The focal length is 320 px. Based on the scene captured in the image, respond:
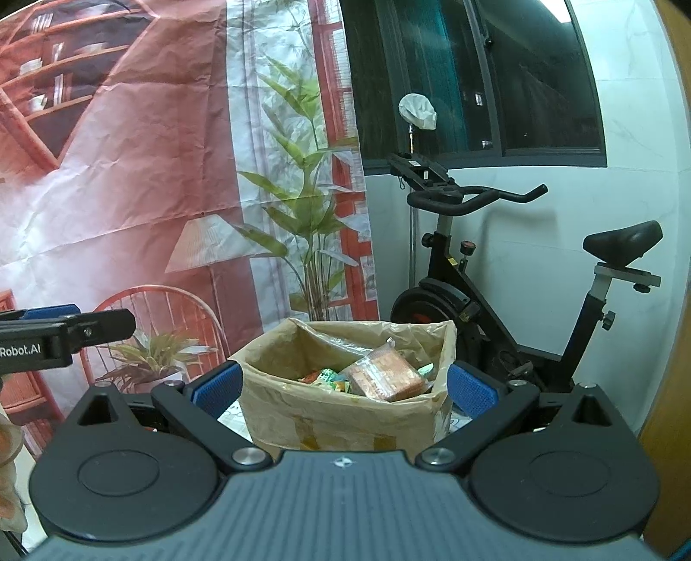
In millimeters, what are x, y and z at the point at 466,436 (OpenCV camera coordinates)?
(28, 34, 63)

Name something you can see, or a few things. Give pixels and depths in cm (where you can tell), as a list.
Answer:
- snacks (341, 380)
- cardboard box (328, 421): 37.1 cm
- orange-brown packet (387, 373): 39.5 cm

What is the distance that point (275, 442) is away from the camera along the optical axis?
0.44 metres

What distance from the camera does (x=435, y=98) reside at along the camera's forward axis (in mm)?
1432

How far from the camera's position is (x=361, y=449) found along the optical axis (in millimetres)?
366

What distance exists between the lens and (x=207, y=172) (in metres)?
0.70

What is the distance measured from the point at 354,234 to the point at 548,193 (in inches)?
28.11

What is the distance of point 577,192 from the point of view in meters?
0.85

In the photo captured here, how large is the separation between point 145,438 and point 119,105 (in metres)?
0.82

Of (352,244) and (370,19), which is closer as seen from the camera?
(352,244)

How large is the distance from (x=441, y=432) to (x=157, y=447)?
382 millimetres

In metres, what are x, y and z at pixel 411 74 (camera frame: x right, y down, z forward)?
(0.368, -1.125, 1.438)

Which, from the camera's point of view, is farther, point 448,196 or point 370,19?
point 370,19

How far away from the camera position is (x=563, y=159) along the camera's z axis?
90.2 cm

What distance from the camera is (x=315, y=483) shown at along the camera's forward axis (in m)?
0.05

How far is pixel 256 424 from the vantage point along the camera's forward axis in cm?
44.3

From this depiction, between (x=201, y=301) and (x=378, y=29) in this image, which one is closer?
(x=201, y=301)

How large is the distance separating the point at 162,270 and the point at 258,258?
253 millimetres
